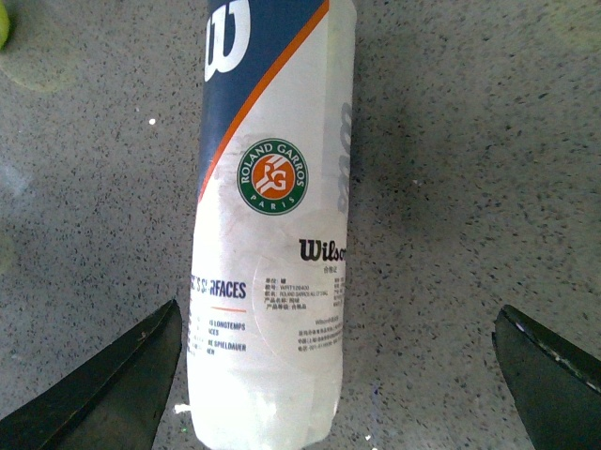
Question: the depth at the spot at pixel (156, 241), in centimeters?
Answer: about 24.9 centimeters

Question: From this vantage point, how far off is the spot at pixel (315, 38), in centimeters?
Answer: about 15.2 centimeters

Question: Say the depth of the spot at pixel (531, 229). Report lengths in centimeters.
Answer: about 17.9 centimeters

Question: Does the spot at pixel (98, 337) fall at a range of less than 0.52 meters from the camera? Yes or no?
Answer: yes

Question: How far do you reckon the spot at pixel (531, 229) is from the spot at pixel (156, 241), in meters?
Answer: about 0.219 meters

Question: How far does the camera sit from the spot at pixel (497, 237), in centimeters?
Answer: about 18.4 centimeters

